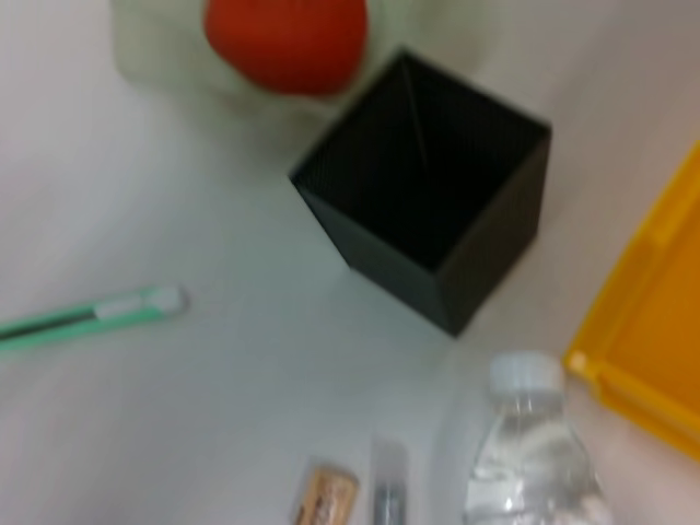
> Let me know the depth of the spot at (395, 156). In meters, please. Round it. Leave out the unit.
0.32
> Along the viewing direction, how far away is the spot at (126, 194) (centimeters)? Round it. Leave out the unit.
40
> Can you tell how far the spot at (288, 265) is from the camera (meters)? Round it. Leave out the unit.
0.36
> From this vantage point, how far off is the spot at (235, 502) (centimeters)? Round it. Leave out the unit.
32
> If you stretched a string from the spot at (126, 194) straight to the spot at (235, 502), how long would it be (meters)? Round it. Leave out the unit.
0.19
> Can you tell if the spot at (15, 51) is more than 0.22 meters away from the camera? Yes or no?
Yes
